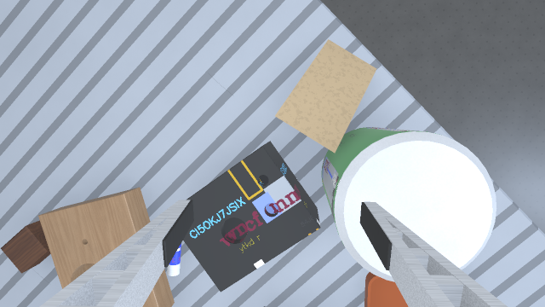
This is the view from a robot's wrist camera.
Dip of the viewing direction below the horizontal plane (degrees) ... 82
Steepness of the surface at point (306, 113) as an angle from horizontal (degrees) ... 39
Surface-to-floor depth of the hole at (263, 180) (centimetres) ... 1.0
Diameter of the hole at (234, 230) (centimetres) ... 1.9
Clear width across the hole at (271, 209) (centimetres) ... 1.0
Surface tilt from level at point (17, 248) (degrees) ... 0
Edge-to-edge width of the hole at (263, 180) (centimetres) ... 0.8
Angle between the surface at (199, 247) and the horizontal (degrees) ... 0
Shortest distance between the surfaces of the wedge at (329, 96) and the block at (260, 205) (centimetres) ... 2.1
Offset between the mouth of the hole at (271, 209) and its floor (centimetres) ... 0.7
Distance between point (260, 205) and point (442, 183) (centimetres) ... 11.2
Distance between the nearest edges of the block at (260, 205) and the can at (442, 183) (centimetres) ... 1.2
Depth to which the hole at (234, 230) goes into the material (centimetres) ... 0.8
